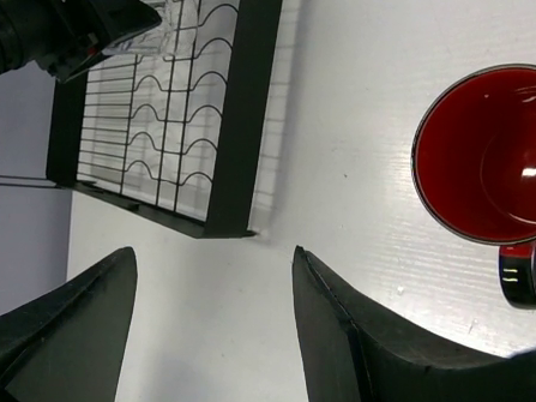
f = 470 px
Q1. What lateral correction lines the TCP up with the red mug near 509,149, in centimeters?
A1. Maybe 18 centimeters right.

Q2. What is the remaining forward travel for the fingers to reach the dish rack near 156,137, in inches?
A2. It's 14 inches.

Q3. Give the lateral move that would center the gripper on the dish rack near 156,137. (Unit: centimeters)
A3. Roughly 9 centimeters left for the dish rack near 156,137.

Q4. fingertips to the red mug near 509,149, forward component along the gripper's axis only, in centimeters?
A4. 13 centimeters.

